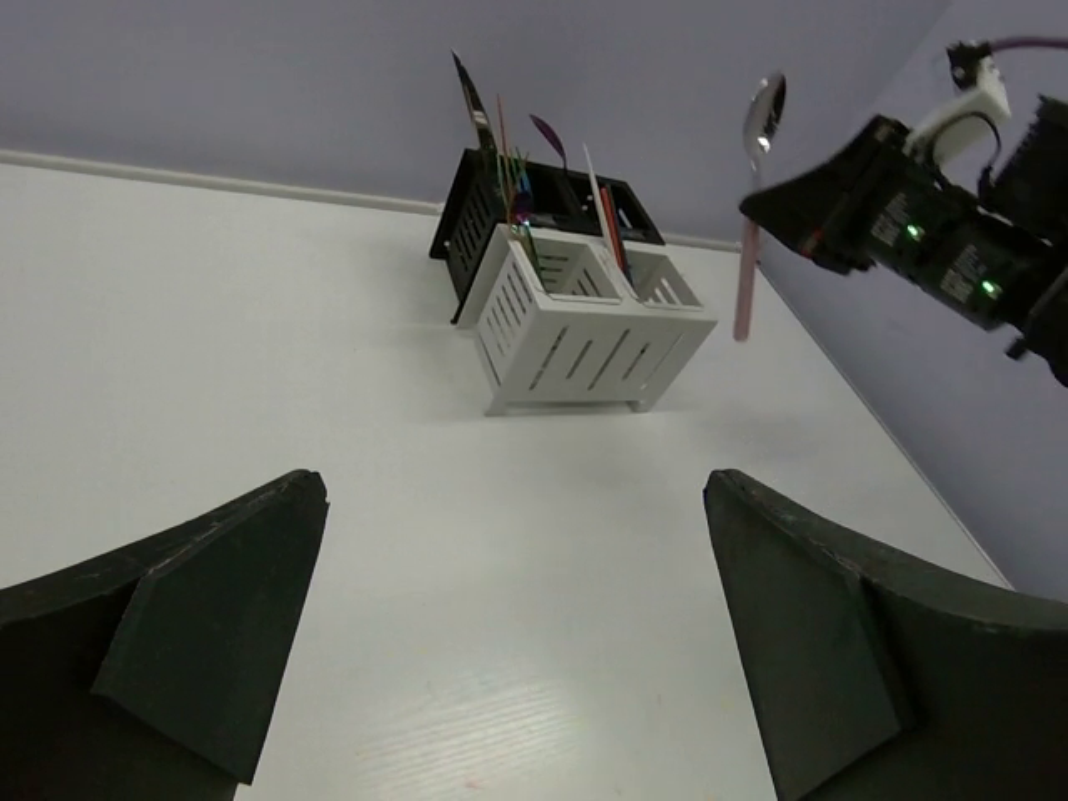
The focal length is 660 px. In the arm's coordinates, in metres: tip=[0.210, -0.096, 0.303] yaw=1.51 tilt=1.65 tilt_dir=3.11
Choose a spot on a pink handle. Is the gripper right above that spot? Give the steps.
Pink handle: pixel (751, 234)
Where the gripper would land: (322, 798)
Error right in the image ≈ 0.219 m
Error up in the image ≈ 0.363 m
Image right, in the arm's axes = (cos(yaw), sin(yaw)) = (cos(1.51), sin(1.51)) = (0.061, 0.998)
Image up, in the arm's axes = (-sin(yaw), cos(yaw)) = (-0.998, 0.061)
Move = error right · image right + error up · image up = 0.219 · (0.061, 0.998) + 0.363 · (-0.998, 0.061) = (-0.349, 0.241) m
New position = tip + move = (0.210, -0.096) + (-0.349, 0.241) = (-0.139, 0.145) m
Length of the move = √((-0.349)² + 0.241²) = 0.424 m
Lined up (within 0.02 m)? 0.424 ≥ 0.02, so no
